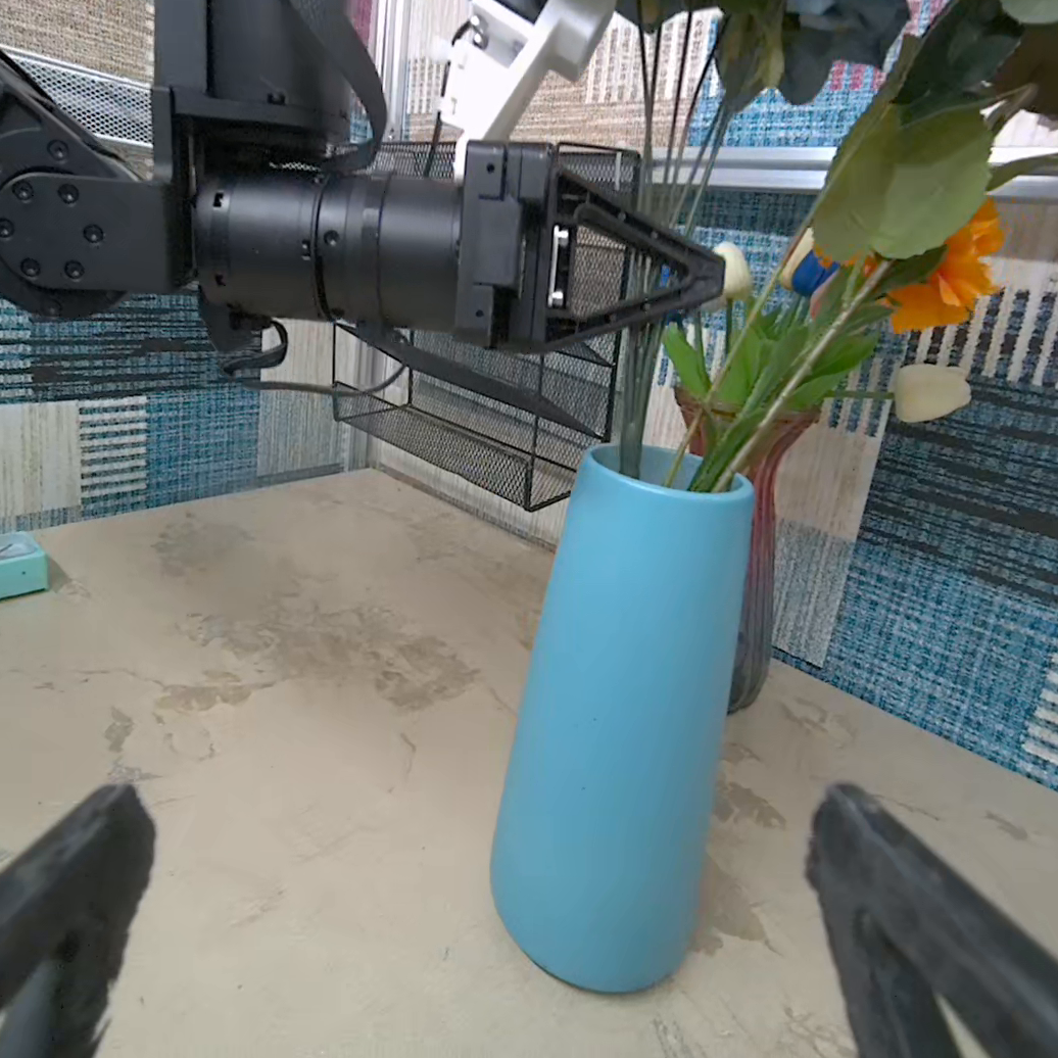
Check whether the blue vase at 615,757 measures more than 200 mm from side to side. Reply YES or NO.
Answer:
NO
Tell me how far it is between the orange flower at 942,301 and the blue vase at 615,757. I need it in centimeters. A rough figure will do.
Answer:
22
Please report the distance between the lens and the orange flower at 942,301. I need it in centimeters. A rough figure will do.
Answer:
29
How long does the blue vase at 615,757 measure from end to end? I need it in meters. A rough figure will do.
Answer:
0.21
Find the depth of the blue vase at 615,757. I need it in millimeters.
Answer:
278
